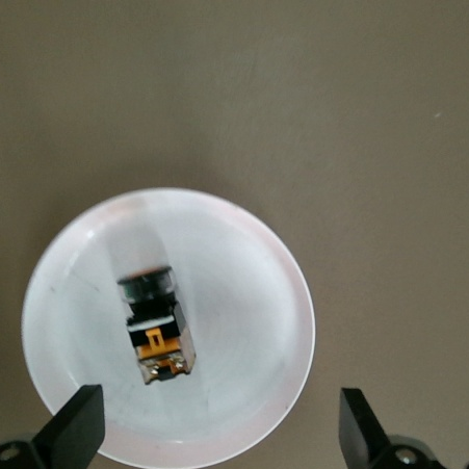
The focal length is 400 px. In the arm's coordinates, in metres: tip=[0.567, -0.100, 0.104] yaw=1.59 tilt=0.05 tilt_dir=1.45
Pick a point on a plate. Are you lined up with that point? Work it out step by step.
Plate: at (261, 301)
Going straight down, the gripper lands at: (226, 319)
Offset right in the picture: about 0.023 m
Offset up in the picture: about 0.013 m
Picture right, in the arm's axes = (cos(yaw), sin(yaw)) = (cos(1.59), sin(1.59)) = (-0.019, 1.000)
Picture up, in the arm's axes = (-sin(yaw), cos(yaw)) = (-1.000, -0.019)
Move = offset right * picture right + offset up * picture up = 0.023 * (-0.019, 1.000) + 0.013 * (-1.000, -0.019) = (-0.013, 0.023) m
Target = tip + move = (0.567, -0.100) + (-0.013, 0.023) = (0.554, -0.077) m
Distance to move = sqrt((-0.013)^2 + 0.023^2) = 0.026 m
Lined up (within 0.02 m)? 0.026 >= 0.02, so no
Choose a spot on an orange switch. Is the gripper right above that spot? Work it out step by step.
Orange switch: at (155, 327)
Going straight down, the gripper lands at: (226, 319)
Offset right in the picture: about -0.042 m
Offset up in the picture: about 0.006 m
Picture right, in the arm's axes = (cos(yaw), sin(yaw)) = (cos(1.59), sin(1.59)) = (-0.019, 1.000)
Picture up, in the arm's axes = (-sin(yaw), cos(yaw)) = (-1.000, -0.019)
Move = offset right * picture right + offset up * picture up = -0.042 * (-0.019, 1.000) + 0.006 * (-1.000, -0.019) = (-0.005, -0.042) m
Target = tip + move = (0.567, -0.100) + (-0.005, -0.042) = (0.562, -0.142) m
Distance to move = sqrt((-0.005)^2 + (-0.042)^2) = 0.042 m
Lined up (within 0.02 m)? 0.042 >= 0.02, so no
